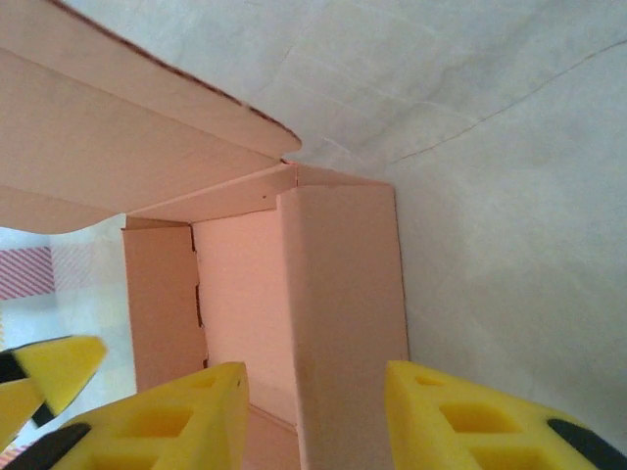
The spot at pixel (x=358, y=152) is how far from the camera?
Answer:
133 mm
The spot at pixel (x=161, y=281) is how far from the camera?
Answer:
219 mm
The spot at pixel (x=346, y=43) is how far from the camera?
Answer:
133 mm
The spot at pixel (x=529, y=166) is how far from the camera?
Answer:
93 mm
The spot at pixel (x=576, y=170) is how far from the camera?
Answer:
86 mm
